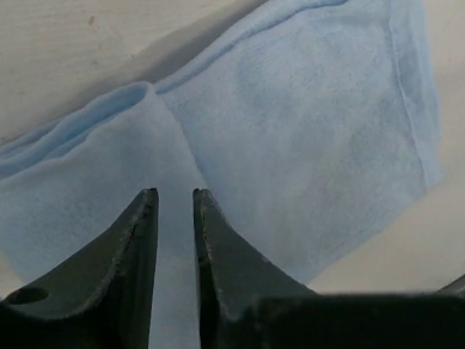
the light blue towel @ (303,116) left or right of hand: right
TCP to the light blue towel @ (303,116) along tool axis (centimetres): 9.7
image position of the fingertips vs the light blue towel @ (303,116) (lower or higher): lower
